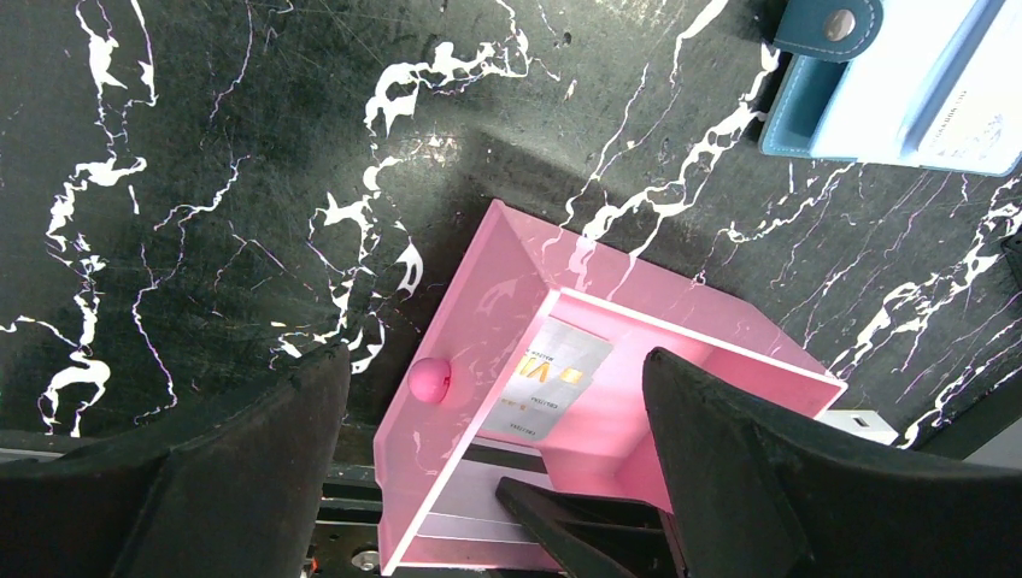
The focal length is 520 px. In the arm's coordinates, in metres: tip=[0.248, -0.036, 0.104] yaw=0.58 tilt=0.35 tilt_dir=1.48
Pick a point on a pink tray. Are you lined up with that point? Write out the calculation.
Pink tray: at (538, 276)
Where the gripper would land: (448, 218)
Gap right in the picture ~ 0.021 m
Gap up in the picture ~ 0.005 m, after correcting for the viewing angle (in raw pixels, the point is below the landing spot)
Picture right, in the arm's axes = (cos(yaw), sin(yaw)) = (cos(0.58), sin(0.58)) = (0.836, 0.548)
Picture up, in the arm's axes = (-sin(yaw), cos(yaw)) = (-0.548, 0.836)
Move = gap right * picture right + gap up * picture up = 0.021 * (0.836, 0.548) + 0.005 * (-0.548, 0.836) = (0.015, 0.016) m
Goal = tip + move = (0.248, -0.036) + (0.015, 0.016) = (0.263, -0.020) m
Distance to move = sqrt(0.015**2 + 0.016**2) = 0.022 m
Lined up (within 0.02 m)? 0.022 >= 0.02, so no
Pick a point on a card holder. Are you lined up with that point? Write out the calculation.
Card holder: at (899, 95)
Where the gripper would land: (448, 218)
Gap right in the picture ~ 0.191 m
Gap up in the picture ~ 0.046 m
Picture right, in the arm's axes = (cos(yaw), sin(yaw)) = (cos(0.58), sin(0.58)) = (0.836, 0.548)
Picture up, in the arm's axes = (-sin(yaw), cos(yaw)) = (-0.548, 0.836)
Move = gap right * picture right + gap up * picture up = 0.191 * (0.836, 0.548) + 0.046 * (-0.548, 0.836) = (0.134, 0.143) m
Goal = tip + move = (0.248, -0.036) + (0.134, 0.143) = (0.382, 0.107) m
Distance to move = sqrt(0.134**2 + 0.143**2) = 0.196 m
Lined up (within 0.02 m)? 0.196 >= 0.02, so no
